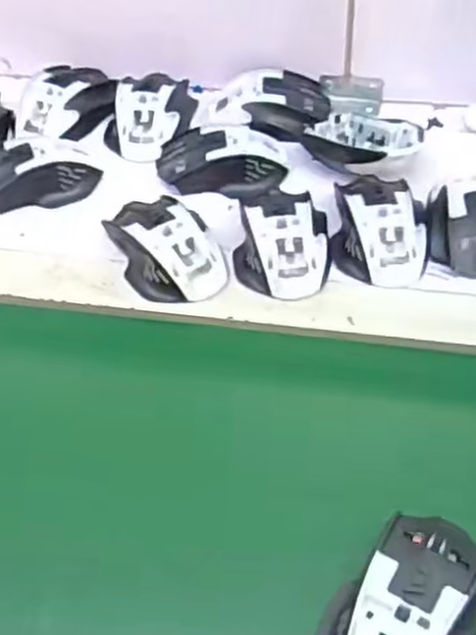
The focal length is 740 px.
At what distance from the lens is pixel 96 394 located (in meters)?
0.707

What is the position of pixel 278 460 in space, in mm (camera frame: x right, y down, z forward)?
(39, 137, 694)

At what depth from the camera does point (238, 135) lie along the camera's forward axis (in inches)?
25.48

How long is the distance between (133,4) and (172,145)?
15.6 cm

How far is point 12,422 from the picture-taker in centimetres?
69.1

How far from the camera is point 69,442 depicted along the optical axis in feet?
2.304

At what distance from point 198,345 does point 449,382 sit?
239mm

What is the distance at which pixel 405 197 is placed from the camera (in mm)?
580

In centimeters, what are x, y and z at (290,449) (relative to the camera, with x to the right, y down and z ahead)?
(5.1, 12.7, 69.2)

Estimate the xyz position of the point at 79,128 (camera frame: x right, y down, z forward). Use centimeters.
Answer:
(-14.8, -17.6, 71.5)

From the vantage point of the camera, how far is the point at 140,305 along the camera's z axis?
22.01 inches

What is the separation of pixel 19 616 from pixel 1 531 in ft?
0.257

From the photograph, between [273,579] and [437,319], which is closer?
[437,319]

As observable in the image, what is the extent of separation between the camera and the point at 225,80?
0.728 metres

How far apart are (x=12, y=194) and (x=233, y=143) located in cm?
19.0

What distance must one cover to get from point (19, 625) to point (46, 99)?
1.576 ft

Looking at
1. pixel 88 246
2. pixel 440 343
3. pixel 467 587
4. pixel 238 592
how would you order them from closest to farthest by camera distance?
pixel 467 587 → pixel 440 343 → pixel 88 246 → pixel 238 592

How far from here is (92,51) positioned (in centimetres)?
75.7

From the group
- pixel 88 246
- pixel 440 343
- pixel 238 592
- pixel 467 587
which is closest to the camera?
pixel 467 587

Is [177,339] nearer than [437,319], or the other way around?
[437,319]

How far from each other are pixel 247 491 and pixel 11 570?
0.228m

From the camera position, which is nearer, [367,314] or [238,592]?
[367,314]

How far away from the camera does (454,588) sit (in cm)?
37.3
